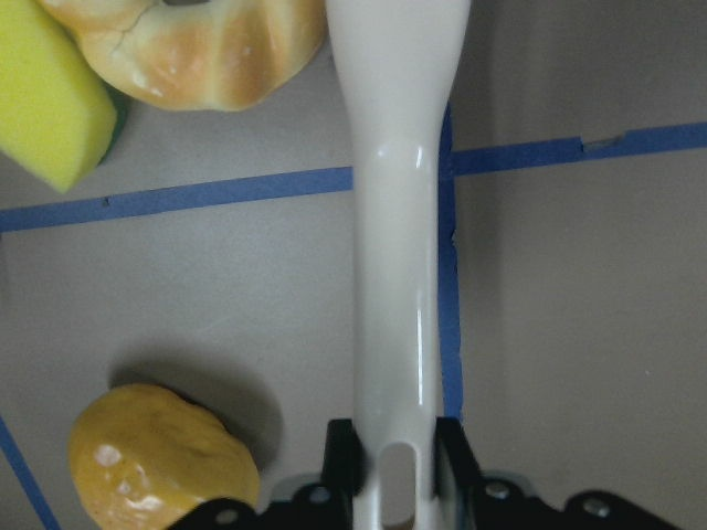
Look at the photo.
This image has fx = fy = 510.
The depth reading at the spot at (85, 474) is 21 cm.
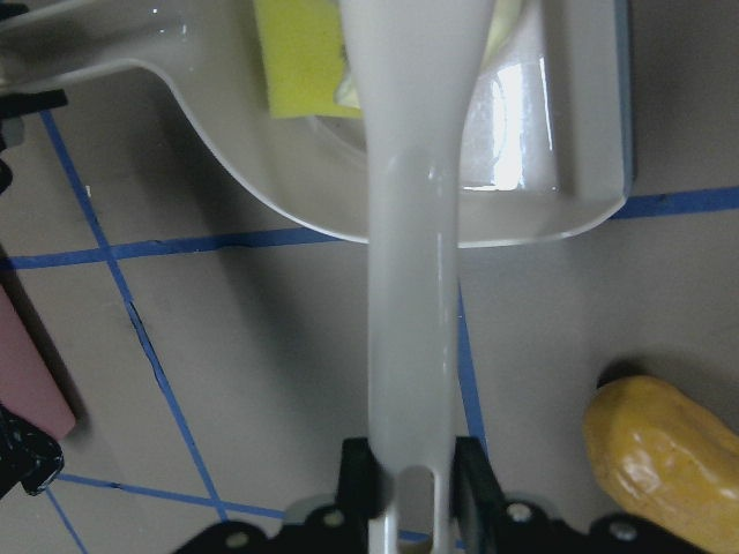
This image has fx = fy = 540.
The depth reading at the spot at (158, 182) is 33 cm.
